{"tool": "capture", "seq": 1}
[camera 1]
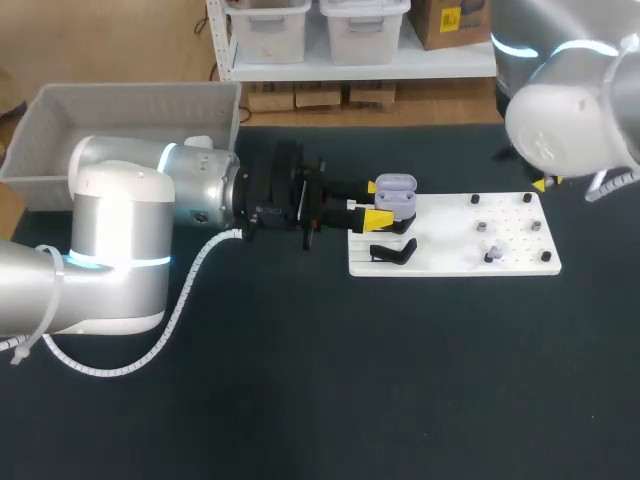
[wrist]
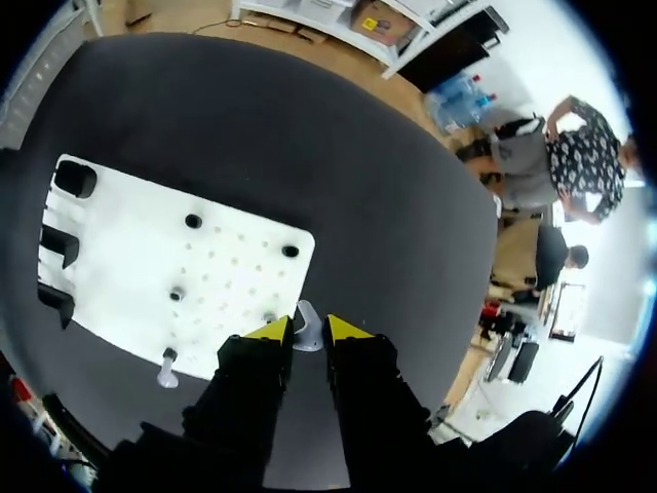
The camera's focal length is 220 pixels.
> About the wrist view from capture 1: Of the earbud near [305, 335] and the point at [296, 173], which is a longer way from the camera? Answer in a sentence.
Measured from the camera, the farther of the earbud near [305, 335] and the point at [296, 173] is the point at [296, 173].
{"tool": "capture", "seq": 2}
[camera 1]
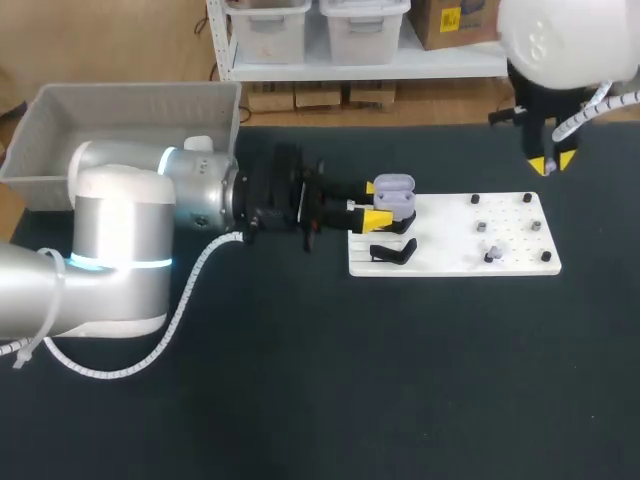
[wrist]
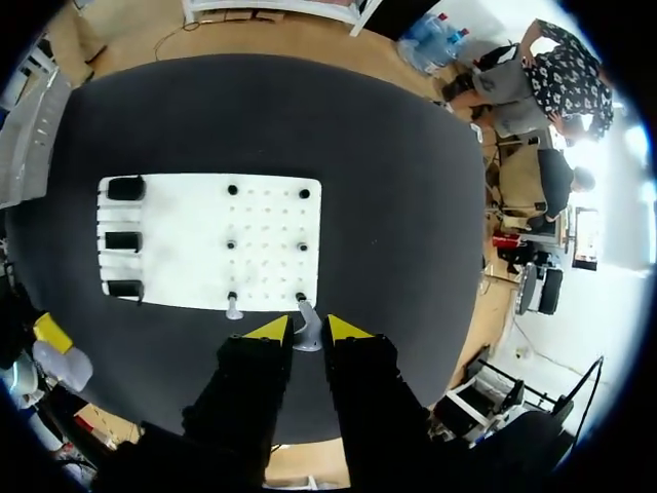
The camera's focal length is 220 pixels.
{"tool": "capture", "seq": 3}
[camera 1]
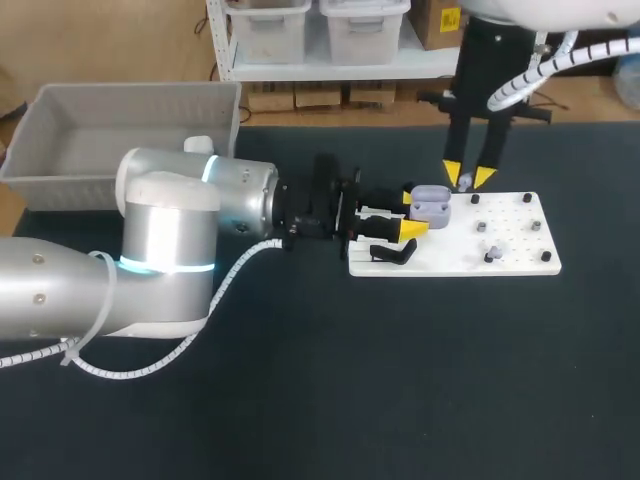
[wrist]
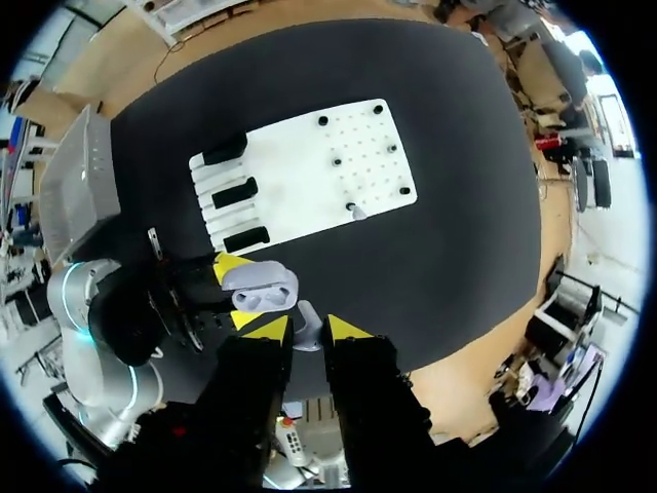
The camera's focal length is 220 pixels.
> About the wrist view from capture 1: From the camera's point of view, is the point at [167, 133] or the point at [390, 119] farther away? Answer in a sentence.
Depth comparison of the point at [390, 119] and the point at [167, 133]: the farther is the point at [390, 119].
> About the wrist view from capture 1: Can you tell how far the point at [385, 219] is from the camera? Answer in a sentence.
From where the picture was taken, the point at [385, 219] is about 21.5 cm away.
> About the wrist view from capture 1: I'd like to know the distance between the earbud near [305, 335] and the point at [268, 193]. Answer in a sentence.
Measured point to point, the earbud near [305, 335] and the point at [268, 193] are 12.0 cm apart.
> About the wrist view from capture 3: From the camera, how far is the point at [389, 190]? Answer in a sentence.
In camera coordinates, the point at [389, 190] has a depth of 27.9 cm.
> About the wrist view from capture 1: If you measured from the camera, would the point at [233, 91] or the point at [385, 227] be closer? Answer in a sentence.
Looking at the point at [233, 91] and the point at [385, 227], what sits nearer the lens is the point at [233, 91].
